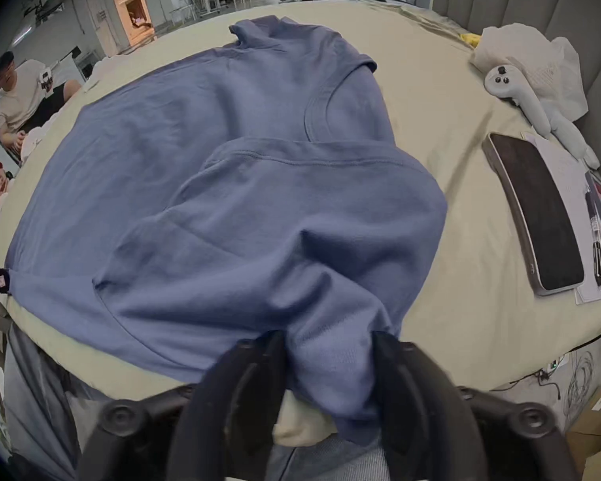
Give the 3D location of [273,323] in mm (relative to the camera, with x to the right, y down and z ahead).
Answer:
(-15, 44, 114)

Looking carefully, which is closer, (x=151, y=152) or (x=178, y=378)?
(x=178, y=378)

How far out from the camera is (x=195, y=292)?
4.43 inches

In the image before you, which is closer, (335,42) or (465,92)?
(465,92)

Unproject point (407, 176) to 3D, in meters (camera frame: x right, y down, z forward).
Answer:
(0.060, -0.037, 0.115)

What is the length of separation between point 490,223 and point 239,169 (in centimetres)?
18.3

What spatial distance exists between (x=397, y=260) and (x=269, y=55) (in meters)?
0.333

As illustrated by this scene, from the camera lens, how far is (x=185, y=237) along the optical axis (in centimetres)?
13.0

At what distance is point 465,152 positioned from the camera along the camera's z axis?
5.88 inches

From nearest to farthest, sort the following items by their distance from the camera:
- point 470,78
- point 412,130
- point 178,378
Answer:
point 178,378 → point 412,130 → point 470,78

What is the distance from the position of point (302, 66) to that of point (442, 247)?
10.37 inches

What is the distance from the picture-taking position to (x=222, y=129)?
7.33 inches

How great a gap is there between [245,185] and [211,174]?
0.030 meters

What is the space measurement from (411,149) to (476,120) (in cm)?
11.7

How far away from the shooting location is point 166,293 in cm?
11.7

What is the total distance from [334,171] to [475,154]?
138mm

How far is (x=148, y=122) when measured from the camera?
0.220 m

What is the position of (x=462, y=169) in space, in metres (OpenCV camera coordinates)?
(0.128, -0.058, 0.143)

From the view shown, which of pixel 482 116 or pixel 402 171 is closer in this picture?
pixel 402 171

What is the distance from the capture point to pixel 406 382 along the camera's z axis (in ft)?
0.205

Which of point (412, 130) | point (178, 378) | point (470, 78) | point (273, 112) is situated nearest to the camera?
point (178, 378)

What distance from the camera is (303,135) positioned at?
0.542ft

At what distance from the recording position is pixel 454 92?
0.191 meters
